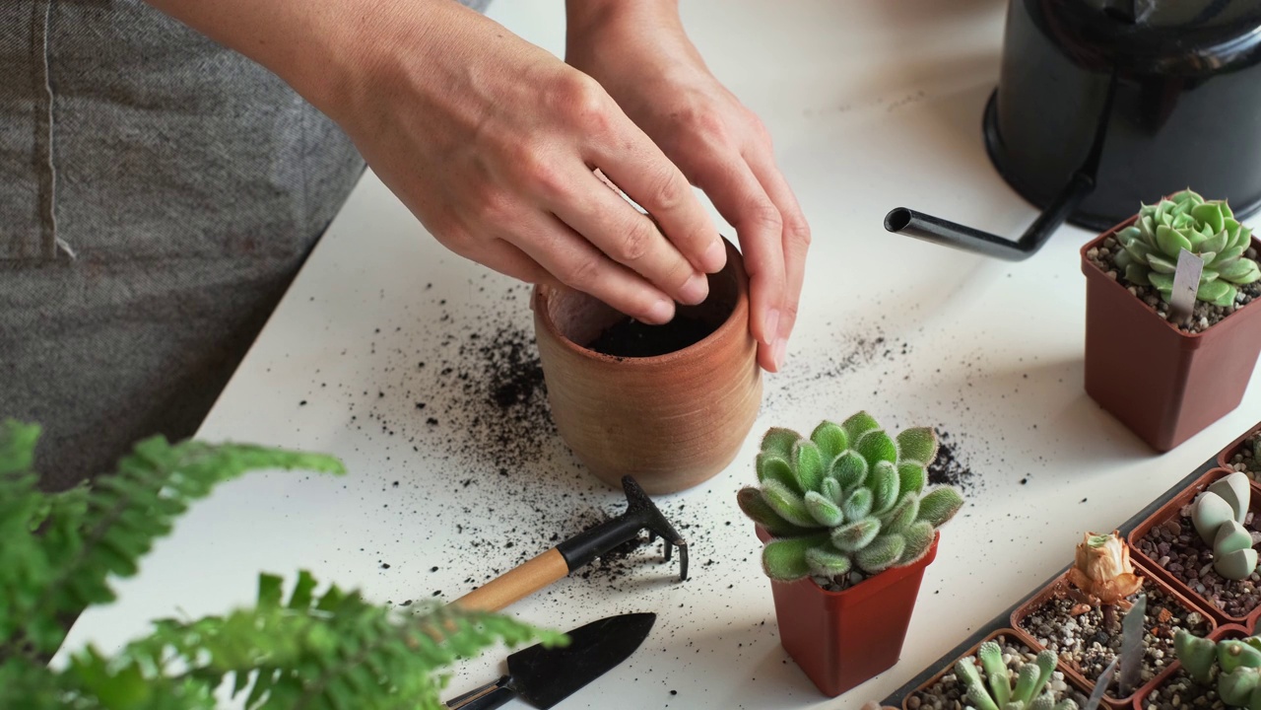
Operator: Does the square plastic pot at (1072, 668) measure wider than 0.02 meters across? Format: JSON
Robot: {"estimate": true}
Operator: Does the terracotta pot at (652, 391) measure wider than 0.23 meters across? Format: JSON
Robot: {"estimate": false}
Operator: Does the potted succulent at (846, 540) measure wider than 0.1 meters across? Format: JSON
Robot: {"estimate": false}
